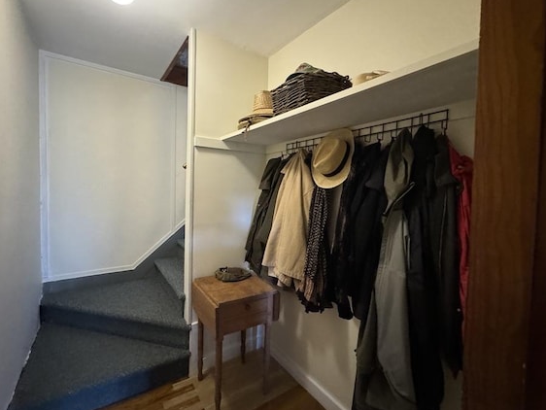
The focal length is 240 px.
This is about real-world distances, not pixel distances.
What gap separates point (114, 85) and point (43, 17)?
68cm

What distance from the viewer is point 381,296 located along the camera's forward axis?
0.94 metres

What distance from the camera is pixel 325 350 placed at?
1.47m

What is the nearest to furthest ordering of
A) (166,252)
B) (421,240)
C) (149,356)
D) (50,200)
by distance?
(421,240) → (149,356) → (50,200) → (166,252)

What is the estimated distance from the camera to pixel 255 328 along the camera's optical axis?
1911 millimetres

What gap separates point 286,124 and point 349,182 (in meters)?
0.47

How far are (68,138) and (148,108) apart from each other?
71 centimetres

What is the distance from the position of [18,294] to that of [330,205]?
1831 millimetres

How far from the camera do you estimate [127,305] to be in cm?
179

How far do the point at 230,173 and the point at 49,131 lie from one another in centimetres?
156

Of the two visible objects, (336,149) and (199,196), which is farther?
(199,196)

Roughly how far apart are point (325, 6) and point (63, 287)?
9.31 feet

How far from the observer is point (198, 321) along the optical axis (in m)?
1.59

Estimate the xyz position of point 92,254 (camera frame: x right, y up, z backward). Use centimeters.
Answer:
(-164, -44, -208)

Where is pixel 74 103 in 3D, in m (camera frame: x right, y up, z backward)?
(-1.70, 0.87, -1.91)

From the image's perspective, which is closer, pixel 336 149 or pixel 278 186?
pixel 336 149

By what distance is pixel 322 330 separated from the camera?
4.92 feet

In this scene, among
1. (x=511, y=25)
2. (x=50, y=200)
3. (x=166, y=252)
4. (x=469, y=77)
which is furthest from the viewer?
(x=166, y=252)

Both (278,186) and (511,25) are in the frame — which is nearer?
(511,25)

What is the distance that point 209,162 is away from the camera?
5.41ft

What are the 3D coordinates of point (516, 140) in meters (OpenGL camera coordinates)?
(0.29, 0.08, -0.29)

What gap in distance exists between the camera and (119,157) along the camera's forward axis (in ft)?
6.98

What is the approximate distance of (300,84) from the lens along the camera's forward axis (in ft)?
3.66
